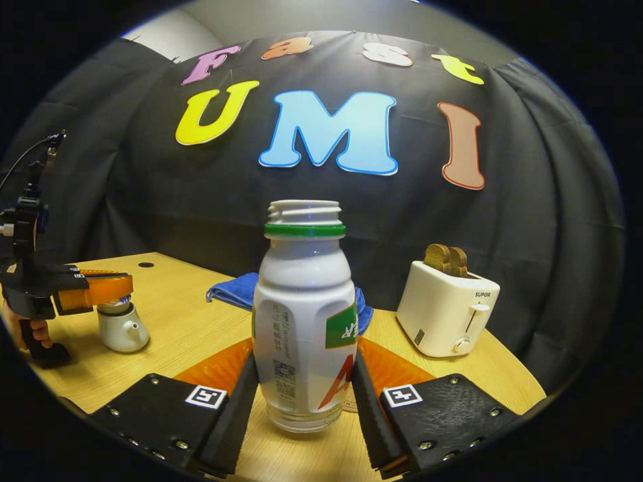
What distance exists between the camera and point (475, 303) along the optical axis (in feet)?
0.836

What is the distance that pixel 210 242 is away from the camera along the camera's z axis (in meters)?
0.568

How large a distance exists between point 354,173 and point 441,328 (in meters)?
0.412

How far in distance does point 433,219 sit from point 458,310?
0.283 meters

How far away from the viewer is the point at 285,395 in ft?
0.289

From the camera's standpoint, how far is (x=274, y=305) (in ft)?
0.269

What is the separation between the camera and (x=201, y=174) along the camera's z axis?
543mm

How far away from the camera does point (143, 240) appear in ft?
1.950

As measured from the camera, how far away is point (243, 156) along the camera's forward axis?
1.701ft

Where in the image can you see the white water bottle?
(305,314)

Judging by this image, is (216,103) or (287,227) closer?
(287,227)

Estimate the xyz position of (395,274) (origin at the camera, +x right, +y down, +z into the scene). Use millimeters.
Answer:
(184, 93, 499)

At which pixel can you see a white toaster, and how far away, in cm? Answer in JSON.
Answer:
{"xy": [447, 308], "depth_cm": 27.4}

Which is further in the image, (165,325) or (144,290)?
(144,290)

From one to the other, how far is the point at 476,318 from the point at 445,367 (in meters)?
0.109

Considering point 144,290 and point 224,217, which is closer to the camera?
point 144,290

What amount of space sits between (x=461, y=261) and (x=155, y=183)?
0.924 m

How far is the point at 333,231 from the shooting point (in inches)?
3.43

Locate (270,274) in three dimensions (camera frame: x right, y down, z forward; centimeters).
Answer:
(-2.1, 1.6, 8.6)

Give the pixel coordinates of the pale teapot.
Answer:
(122, 331)
